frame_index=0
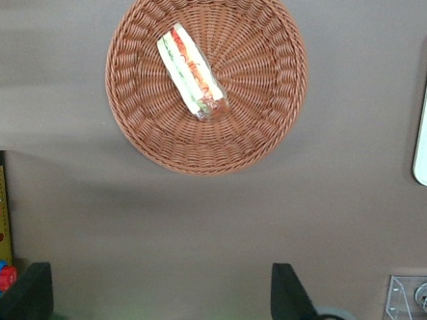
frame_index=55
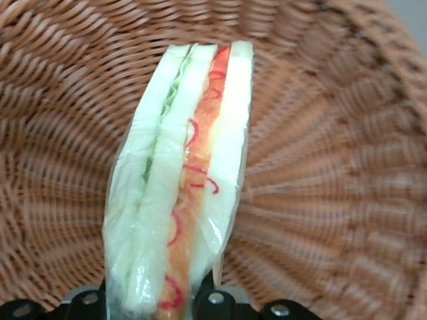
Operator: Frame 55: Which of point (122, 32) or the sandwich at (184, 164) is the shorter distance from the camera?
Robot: the sandwich at (184, 164)
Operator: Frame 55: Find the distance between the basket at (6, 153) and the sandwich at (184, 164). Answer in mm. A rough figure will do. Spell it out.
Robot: one hundred forty millimetres
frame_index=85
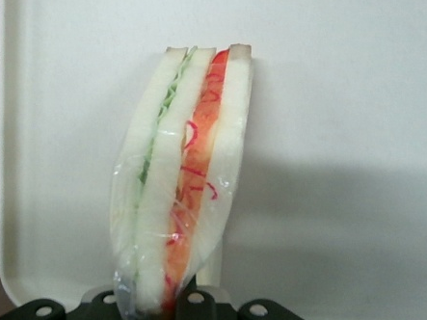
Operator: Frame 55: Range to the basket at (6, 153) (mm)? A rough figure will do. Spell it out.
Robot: two hundred twenty-five millimetres
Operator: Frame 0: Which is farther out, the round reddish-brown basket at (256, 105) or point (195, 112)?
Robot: the round reddish-brown basket at (256, 105)
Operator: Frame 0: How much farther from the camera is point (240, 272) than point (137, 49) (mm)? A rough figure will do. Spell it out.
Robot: one hundred forty-one millimetres
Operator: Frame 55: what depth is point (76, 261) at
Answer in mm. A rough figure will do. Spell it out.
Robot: two hundred forty-two millimetres
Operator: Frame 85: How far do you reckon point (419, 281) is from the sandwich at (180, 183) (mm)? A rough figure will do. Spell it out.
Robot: one hundred seventy-eight millimetres
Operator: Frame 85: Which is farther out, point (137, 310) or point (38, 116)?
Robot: point (38, 116)
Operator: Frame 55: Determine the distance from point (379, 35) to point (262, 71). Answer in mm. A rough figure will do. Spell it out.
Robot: sixty-seven millimetres
